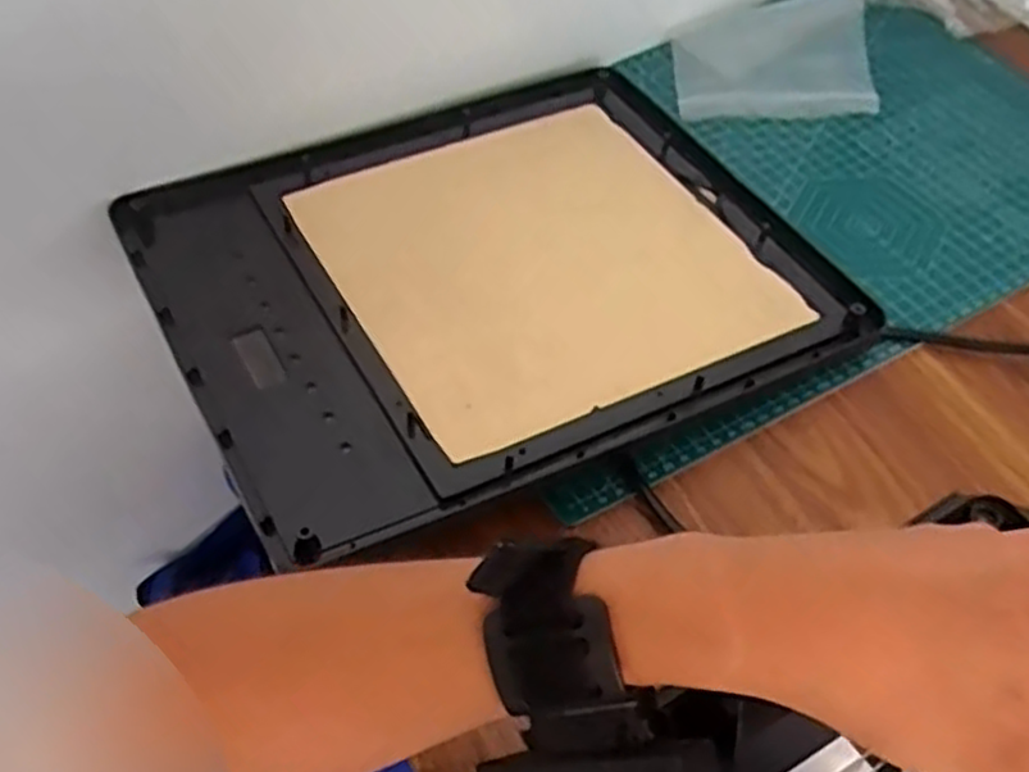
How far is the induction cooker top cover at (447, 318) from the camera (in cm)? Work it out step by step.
Edges: (227, 480), (820, 250)
Physical span ≈ 35.6 cm
Span in the image = √((820 − 227)² + (480 − 250)²) = 636 px
Focal length ≈ 880 px
Depth = focal length × physical span ÷ span in the image = 880 × 35.6 ÷ 636 = 49.3 cm
